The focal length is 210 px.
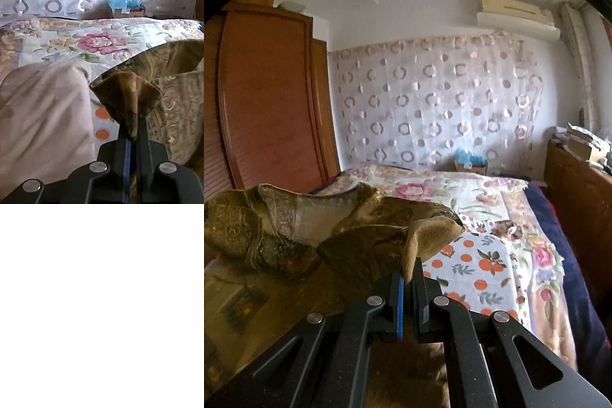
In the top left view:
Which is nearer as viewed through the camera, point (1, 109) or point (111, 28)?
point (1, 109)

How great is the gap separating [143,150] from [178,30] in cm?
137.1

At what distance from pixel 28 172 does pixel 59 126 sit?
7.4 centimetres

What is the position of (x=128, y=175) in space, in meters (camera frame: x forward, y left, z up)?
(0.080, -0.010, -0.029)

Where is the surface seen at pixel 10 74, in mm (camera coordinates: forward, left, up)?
(356, 164, 44)

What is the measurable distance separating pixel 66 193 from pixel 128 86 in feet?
0.205

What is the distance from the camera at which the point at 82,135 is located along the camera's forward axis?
27.0 centimetres

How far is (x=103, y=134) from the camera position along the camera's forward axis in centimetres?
30.1

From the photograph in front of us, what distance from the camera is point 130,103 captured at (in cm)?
10.7

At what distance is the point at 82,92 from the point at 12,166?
145 mm

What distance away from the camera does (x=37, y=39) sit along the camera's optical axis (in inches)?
42.88

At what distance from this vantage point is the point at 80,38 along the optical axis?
1144 mm

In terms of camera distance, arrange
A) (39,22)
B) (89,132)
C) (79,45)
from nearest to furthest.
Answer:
(89,132) < (79,45) < (39,22)

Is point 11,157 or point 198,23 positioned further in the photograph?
point 198,23

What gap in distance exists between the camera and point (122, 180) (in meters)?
0.076

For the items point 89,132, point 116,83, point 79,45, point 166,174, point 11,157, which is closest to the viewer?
point 166,174

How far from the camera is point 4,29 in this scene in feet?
3.750

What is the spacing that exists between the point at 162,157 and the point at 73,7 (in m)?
2.023

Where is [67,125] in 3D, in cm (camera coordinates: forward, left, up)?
(27.5, 4.4, -3.0)

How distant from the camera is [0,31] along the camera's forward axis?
1140 millimetres

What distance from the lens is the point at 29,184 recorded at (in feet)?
0.242

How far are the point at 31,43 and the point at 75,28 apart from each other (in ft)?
1.055

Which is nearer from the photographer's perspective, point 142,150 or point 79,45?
point 142,150
